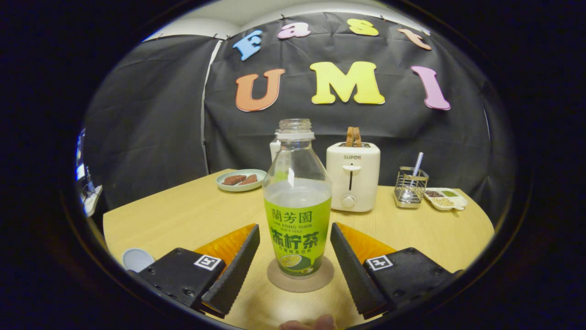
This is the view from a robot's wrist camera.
The depth of the wooden table at pixel (x=183, y=216) is 28.9 centimetres.
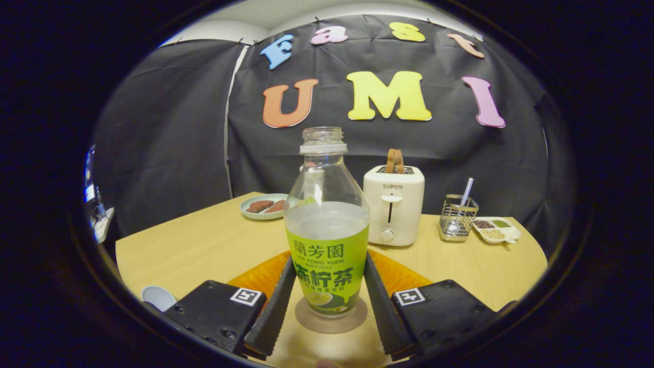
The depth of the spot at pixel (x=200, y=244) is 29.3 centimetres.
